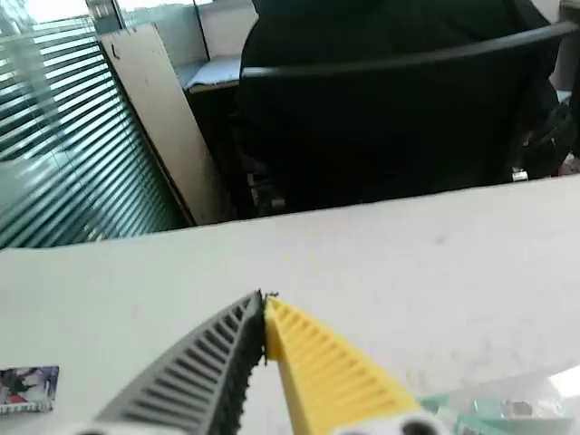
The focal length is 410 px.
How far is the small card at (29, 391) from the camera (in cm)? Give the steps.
Physical size ≈ 4.0 cm
Endpoints: (29, 367), (29, 411)
Apparent size = 411 - 367 = 44 px
Depth = focal length · physical size / apparent size = 410 · 4.0 / 44 = 37.3 cm
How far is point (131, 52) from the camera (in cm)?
108.7
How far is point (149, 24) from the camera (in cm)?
126.3
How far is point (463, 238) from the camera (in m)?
0.448
